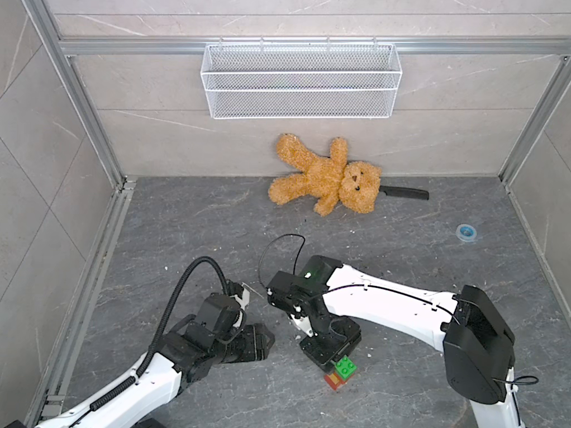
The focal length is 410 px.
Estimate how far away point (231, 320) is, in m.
0.678
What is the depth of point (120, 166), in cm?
124.2
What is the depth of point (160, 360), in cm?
58.2
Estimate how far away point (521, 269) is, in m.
1.040
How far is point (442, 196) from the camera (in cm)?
119.2
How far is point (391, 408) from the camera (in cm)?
82.4
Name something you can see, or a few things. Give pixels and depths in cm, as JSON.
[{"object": "brown teddy bear", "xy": [334, 182], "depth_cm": 113.6}, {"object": "white wire mesh basket", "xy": [372, 82], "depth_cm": 90.7}, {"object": "black comb", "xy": [421, 194], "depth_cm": 119.9}, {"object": "blue tape roll", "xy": [465, 232], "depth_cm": 110.1}]
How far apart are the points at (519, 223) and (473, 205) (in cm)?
15.6
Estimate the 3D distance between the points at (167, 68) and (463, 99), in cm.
75.8
